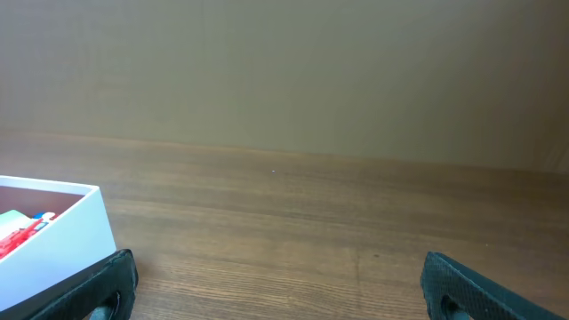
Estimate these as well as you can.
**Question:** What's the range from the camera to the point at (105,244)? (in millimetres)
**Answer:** 315

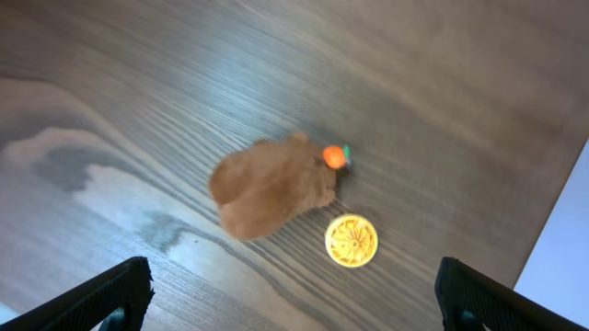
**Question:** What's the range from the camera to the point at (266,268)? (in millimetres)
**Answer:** 319

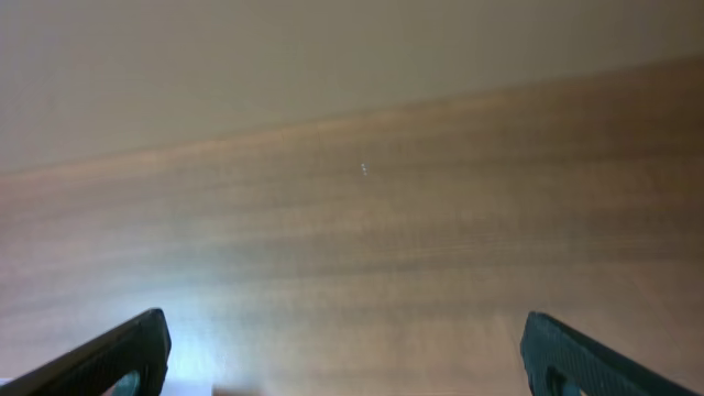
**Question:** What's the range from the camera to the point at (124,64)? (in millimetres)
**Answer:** 423

